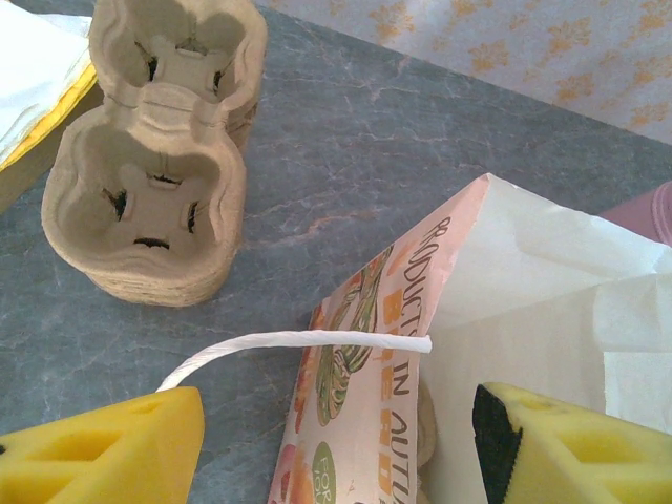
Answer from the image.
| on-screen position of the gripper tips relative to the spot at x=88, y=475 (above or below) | above |
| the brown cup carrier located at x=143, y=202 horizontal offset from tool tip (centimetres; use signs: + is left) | 13.0 |
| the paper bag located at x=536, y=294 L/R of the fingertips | right |
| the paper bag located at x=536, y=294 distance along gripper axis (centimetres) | 14.7 |
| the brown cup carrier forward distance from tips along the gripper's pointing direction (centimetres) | 19.2 |
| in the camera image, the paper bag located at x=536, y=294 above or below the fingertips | above |
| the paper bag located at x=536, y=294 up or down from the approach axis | down |
